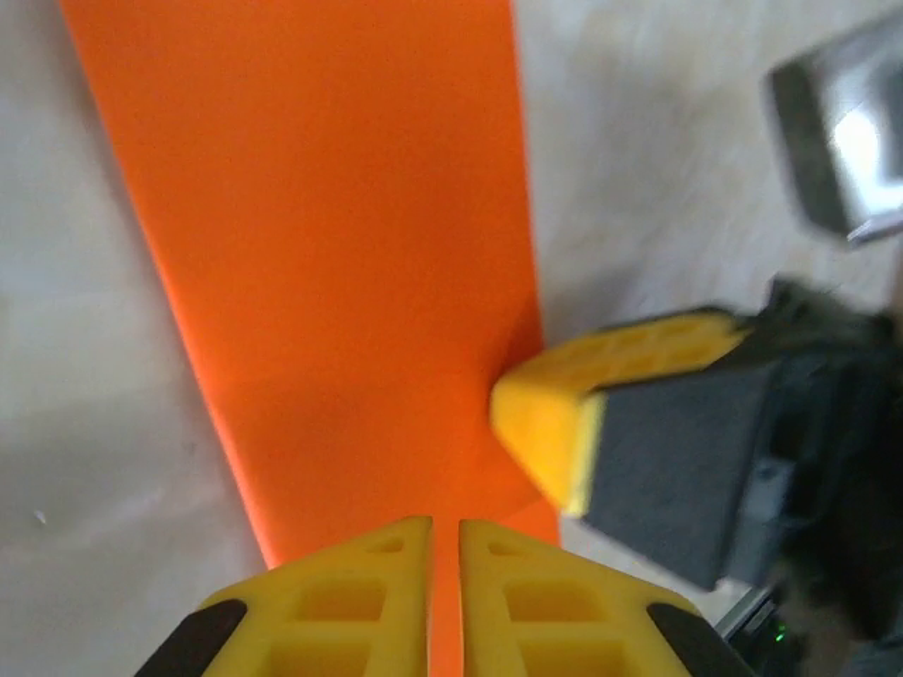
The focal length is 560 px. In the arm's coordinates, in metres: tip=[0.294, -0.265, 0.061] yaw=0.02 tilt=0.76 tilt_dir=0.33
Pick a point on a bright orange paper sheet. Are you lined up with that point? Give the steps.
Bright orange paper sheet: at (320, 154)
Where the gripper would land, going straight down: (315, 459)
Gap right in the image ~ 0.003 m
Gap up in the image ~ 0.066 m
Image right, in the arm's axes = (cos(yaw), sin(yaw)) = (cos(0.02), sin(0.02)) = (1.000, 0.020)
Image up, in the arm's axes = (-sin(yaw), cos(yaw)) = (-0.020, 1.000)
Move = gap right * image right + gap up * image up = 0.003 * (1.000, 0.020) + 0.066 * (-0.020, 1.000) = (0.002, 0.066) m
New position = tip + move = (0.294, -0.265) + (0.002, 0.066) = (0.296, -0.199) m
Distance to move = sqrt(0.002**2 + 0.066**2) = 0.066 m
Lined up (within 0.02 m)? 0.066 >= 0.02, so no
